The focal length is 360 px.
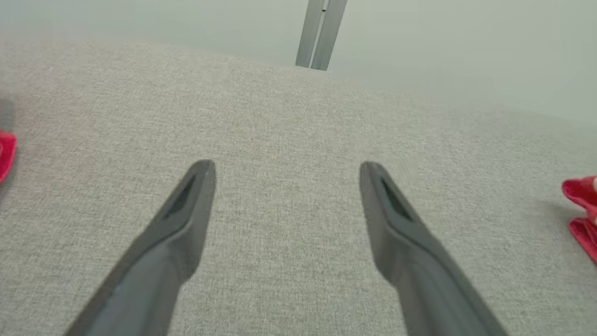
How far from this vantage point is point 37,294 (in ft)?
0.561

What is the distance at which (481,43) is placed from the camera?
0.813 m

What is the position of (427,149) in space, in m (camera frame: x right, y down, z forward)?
(0.122, -0.018, 0.345)

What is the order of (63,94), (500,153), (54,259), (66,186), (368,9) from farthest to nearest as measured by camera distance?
1. (368,9)
2. (500,153)
3. (63,94)
4. (66,186)
5. (54,259)

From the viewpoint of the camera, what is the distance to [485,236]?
0.269 meters

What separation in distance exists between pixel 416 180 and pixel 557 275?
0.374 ft

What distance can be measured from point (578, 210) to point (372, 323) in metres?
0.242

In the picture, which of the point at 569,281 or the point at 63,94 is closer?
the point at 569,281

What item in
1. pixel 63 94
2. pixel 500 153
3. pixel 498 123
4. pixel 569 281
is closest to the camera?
pixel 569 281

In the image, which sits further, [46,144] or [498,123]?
[498,123]

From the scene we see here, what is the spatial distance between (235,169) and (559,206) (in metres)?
0.280

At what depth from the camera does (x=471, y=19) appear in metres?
0.778

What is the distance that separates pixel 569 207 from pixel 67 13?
0.867 meters

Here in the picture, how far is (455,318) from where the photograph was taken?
63 mm

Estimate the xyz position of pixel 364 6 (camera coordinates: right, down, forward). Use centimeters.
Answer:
(13.9, -33.9, 74.2)

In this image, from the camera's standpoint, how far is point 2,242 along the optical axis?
18.4 centimetres

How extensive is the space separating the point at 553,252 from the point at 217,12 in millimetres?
685

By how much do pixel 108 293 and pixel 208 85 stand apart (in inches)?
12.48

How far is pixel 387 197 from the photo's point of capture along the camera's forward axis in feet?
0.295

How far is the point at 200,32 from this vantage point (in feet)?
2.424

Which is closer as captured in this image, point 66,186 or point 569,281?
point 66,186

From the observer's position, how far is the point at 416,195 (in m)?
0.287

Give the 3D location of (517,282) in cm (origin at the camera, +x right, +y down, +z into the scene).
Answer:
(14.4, 7.5, 24.4)
